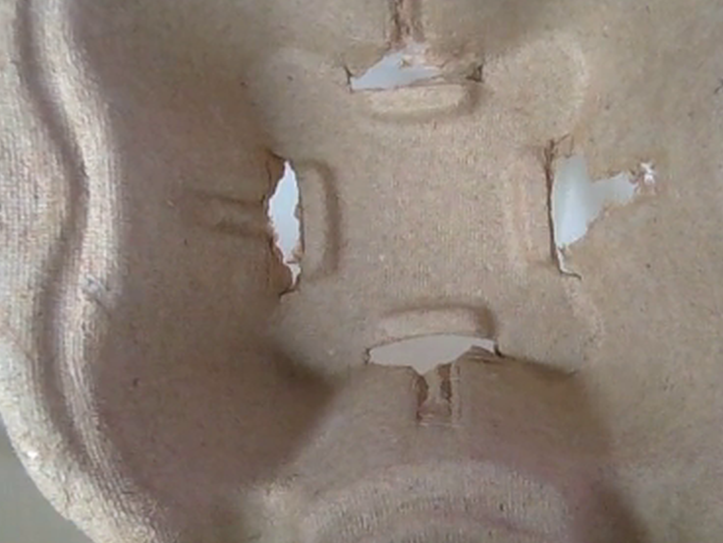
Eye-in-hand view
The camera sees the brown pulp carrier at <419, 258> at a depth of twelve centimetres.
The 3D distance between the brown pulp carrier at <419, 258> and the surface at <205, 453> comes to four centimetres.
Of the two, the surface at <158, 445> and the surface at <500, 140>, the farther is the surface at <500, 140>.
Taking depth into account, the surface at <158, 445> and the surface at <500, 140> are seven centimetres apart.
